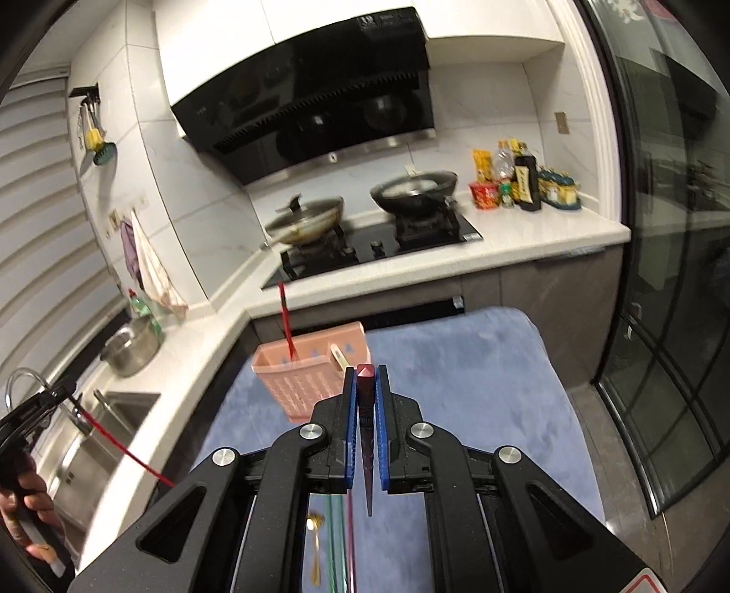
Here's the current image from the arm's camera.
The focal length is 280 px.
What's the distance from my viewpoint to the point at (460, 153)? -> About 107.3 cm.
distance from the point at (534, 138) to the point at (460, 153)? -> About 39.8 cm.
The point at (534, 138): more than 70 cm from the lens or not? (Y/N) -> Y.
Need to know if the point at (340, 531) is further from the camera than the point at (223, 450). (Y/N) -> Y.
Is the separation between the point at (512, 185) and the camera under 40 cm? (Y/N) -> N.
